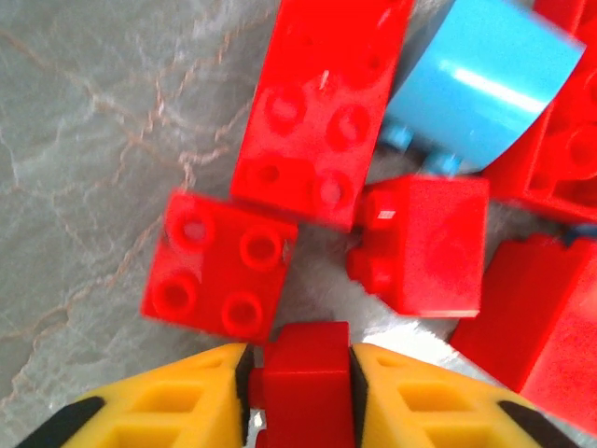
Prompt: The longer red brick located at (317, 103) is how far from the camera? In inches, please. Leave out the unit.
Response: 3.4

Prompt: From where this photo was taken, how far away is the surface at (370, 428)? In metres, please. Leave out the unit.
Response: 0.068

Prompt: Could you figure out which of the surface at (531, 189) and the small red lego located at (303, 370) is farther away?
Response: surface at (531, 189)

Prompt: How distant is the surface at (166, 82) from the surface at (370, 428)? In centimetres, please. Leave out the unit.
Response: 9.9

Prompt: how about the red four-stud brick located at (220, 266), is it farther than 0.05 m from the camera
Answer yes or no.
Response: yes

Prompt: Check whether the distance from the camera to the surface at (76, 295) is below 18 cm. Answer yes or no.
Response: yes

